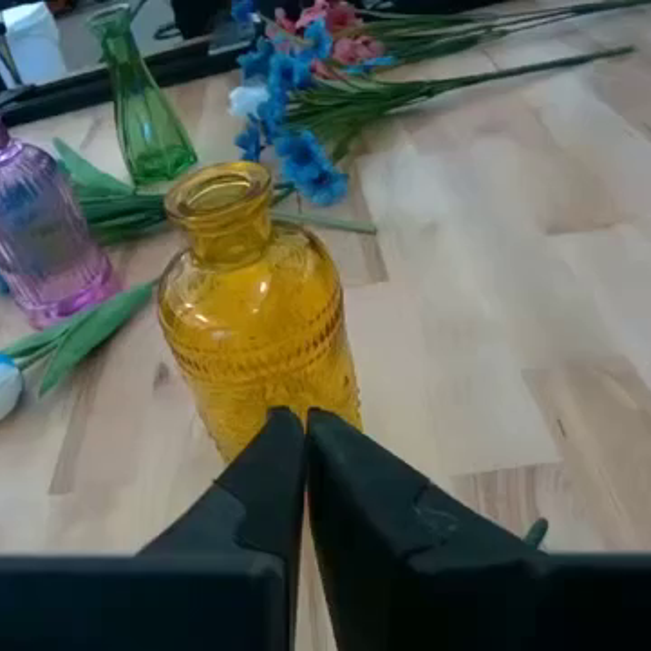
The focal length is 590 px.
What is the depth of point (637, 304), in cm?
26.6
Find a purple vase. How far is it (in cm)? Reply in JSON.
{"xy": [18, 205], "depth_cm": 32.0}
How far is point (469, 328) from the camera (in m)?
0.282
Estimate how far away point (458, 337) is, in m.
0.280
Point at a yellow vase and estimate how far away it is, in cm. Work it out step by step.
Location: (252, 288)
Opposite edges: (163, 328), (338, 282)
Apparent span = √((338 − 163)² + (328 − 282)²) = 181 px
Actual span ≈ 6.2 cm
Depth = focal length × actual span / apparent span = 590 × 6.2 / 181 = 20.2 cm
